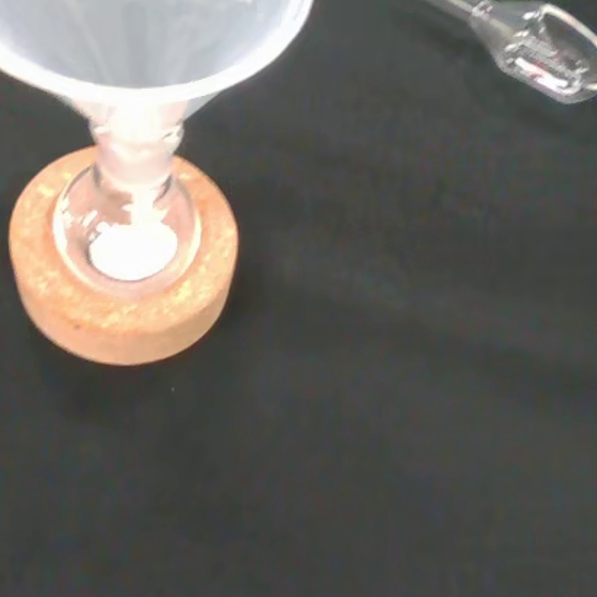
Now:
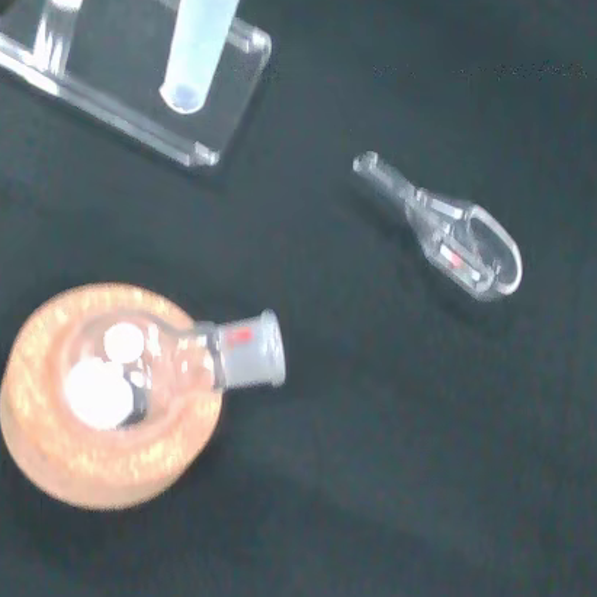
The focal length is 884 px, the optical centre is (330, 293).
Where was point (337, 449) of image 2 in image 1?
[428, 275]
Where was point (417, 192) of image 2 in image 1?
[481, 2]
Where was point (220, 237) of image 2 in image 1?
[276, 83]
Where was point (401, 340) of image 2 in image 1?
[483, 159]
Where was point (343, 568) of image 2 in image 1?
[449, 388]
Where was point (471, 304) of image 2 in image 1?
[557, 109]
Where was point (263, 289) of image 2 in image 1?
[328, 128]
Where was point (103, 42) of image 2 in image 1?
out of view
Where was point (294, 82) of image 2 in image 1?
out of view
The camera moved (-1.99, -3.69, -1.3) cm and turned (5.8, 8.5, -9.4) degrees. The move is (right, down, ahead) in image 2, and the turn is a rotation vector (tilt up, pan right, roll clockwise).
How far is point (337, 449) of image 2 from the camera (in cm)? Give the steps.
Match in image 1: (428, 275)
Lens distortion: small
Without the rotation = (428, 275) rotated by (-5.8, -8.5, 9.4) degrees = (291, 370)
Parallax in y = 370 - 449 = -79 px
Pixels from centre = 370 - 293 = 77 px
Depth = (focal length * move down - pixels from centre * move ahead) / parallax = (884 * (-3.69) - 77 * (-1.3)) / (-79) = (-3261.96 - (-100.1)) / (-79) = -3161.86 / (-79) = 40.0 cm
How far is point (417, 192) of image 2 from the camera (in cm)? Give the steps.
Match in image 1: (481, 2)
Lens distortion: small
Without the rotation = (481, 2) rotated by (-5.8, -8.5, 9.4) degrees = (383, 119)
Parallax in y = 119 - 192 = -73 px
Pixels from centre = 119 - 293 = -174 px
Depth = (focal length * move down - pixels from centre * move ahead) / parallax = (884 * (-3.69) - (-174) * (-1.3)) / (-73) = (-3261.96 - 226.2) / (-73) = -3488.16 / (-73) = 47.8 cm
